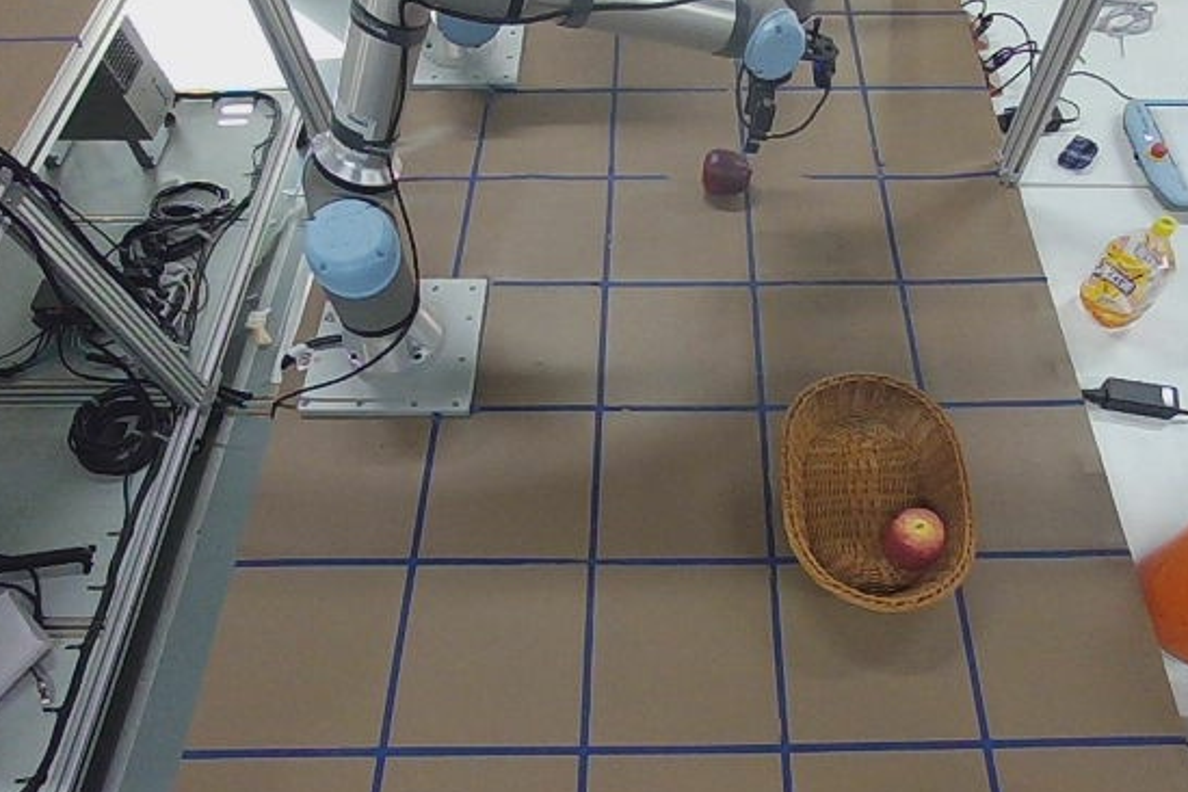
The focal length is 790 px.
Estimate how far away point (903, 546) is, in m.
0.989
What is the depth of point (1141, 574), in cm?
105.8
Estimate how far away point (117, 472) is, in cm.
186.5
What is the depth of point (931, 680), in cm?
98.2
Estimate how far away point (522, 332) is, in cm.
125.6
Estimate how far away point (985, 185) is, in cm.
139.8
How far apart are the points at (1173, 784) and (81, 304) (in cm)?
201.4
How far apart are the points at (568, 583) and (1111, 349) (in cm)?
97.2
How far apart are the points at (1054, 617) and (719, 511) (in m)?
0.453
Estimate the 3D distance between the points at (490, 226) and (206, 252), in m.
1.297
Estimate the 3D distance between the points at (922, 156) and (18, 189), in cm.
163.7
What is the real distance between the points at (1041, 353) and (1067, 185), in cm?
49.2
